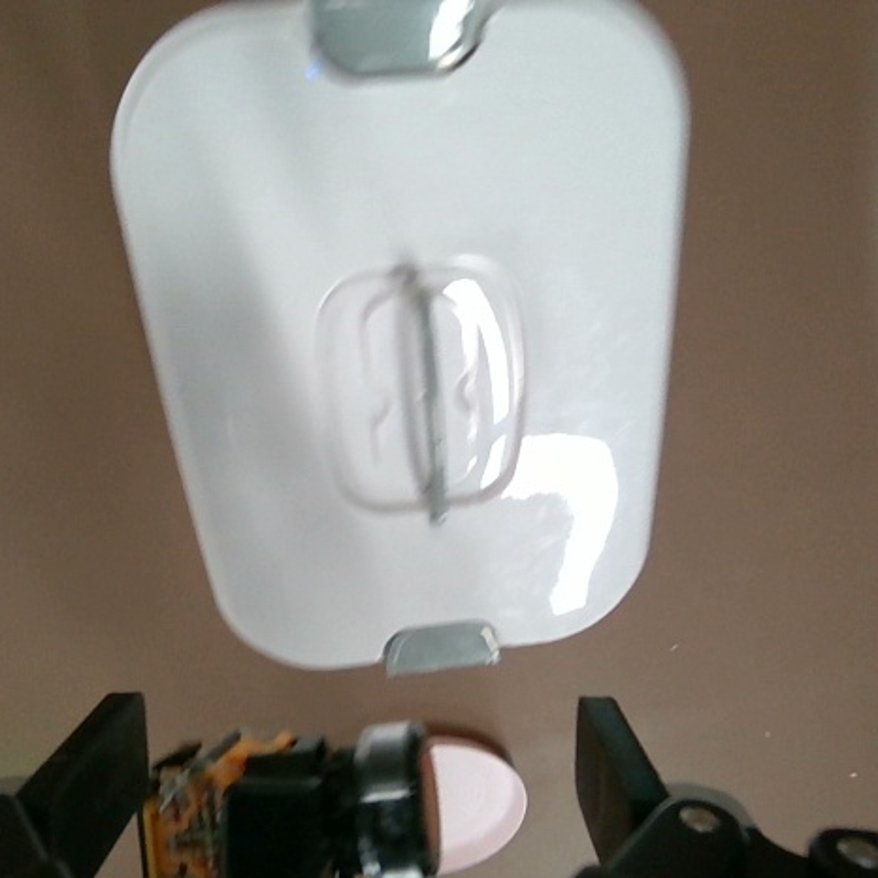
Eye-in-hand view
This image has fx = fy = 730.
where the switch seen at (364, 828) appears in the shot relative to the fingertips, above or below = below
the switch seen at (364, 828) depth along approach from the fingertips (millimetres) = 27
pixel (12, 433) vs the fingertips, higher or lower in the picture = higher
